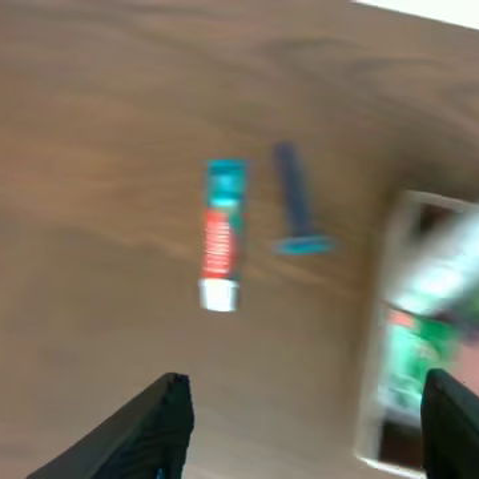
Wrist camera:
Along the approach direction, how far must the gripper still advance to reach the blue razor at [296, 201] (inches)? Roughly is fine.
About 12in

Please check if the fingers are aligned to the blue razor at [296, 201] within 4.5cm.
No

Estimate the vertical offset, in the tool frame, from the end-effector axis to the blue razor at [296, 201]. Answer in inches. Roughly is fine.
3in down

